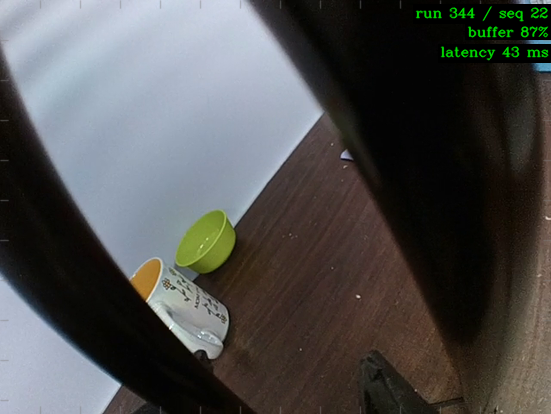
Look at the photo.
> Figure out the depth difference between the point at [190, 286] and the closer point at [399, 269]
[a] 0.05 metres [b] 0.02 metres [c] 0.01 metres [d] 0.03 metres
[a]
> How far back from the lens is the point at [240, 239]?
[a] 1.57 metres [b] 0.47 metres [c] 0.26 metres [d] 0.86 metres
[b]
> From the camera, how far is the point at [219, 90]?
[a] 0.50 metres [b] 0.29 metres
[a]
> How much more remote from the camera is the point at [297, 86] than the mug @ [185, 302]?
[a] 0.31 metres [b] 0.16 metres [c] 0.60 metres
[a]
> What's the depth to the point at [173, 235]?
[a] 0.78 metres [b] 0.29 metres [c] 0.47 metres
[c]
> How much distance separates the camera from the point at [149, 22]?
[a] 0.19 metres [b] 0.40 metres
[b]
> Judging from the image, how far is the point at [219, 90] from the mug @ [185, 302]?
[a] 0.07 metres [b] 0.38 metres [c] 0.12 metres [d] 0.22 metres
[b]
